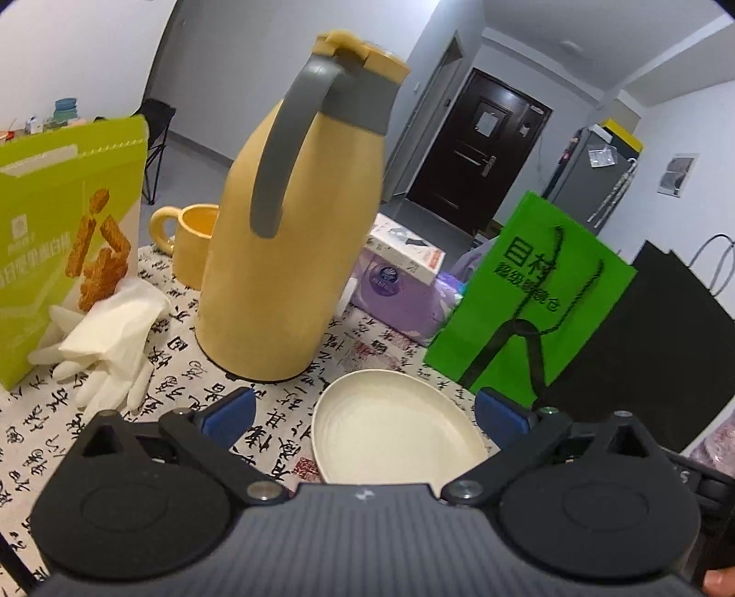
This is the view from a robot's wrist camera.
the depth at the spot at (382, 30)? 1.990 meters
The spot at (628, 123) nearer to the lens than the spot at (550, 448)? no
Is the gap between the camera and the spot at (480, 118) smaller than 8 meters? yes
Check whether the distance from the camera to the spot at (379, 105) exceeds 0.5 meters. no
